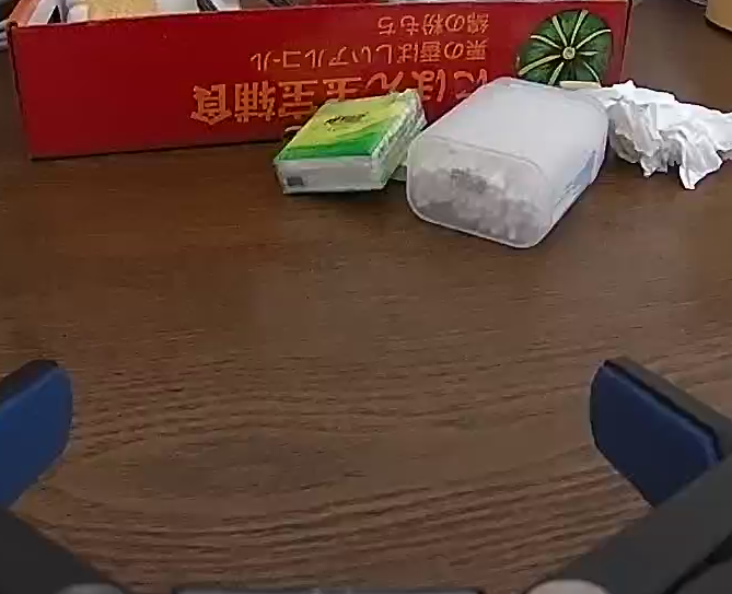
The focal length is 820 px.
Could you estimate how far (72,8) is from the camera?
0.478 metres

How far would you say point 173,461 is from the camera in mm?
225

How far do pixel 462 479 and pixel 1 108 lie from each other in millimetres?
370

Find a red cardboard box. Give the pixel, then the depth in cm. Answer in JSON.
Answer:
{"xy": [315, 95], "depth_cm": 40.0}

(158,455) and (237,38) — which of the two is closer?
(158,455)

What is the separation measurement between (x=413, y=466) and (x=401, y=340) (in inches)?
2.31

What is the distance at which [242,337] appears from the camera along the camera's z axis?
0.275 meters

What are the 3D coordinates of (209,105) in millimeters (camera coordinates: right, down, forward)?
(-77, -93, 389)

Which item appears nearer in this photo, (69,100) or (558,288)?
(558,288)

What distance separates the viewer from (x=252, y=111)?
0.396m

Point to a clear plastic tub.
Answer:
(507,161)

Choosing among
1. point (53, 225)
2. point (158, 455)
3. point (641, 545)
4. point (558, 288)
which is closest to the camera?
point (641, 545)

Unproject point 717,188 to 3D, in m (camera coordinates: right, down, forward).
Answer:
(0.173, -0.049, 0.375)

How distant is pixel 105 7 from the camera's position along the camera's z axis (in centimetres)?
44.8

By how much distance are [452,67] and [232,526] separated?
280mm

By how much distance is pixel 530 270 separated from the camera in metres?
0.312

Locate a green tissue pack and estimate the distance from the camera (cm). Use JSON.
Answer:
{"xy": [348, 150], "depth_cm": 34.1}

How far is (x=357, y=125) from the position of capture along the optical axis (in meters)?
0.359

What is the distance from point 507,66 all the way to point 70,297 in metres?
0.254

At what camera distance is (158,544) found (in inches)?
7.89

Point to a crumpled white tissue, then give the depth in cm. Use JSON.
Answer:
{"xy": [671, 134], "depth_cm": 37.6}
